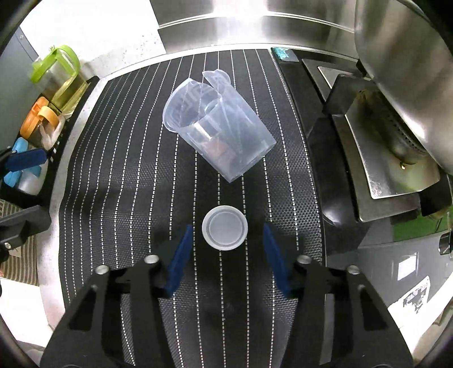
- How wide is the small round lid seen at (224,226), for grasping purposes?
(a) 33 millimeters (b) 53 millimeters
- (a) 33 millimeters
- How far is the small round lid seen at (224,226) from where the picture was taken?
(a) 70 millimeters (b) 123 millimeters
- (b) 123 millimeters
